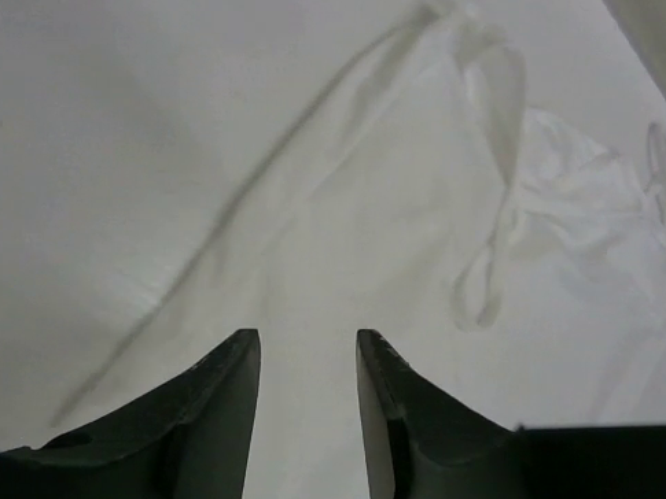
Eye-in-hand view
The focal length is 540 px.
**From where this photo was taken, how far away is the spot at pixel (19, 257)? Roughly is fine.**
7 inches

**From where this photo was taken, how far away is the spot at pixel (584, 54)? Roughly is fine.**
16 inches

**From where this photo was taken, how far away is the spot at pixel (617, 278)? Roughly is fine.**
16 inches

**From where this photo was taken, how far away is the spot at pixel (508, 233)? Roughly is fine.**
13 inches

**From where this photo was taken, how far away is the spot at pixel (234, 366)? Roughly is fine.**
5 inches

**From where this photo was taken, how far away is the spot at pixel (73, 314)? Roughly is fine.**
8 inches

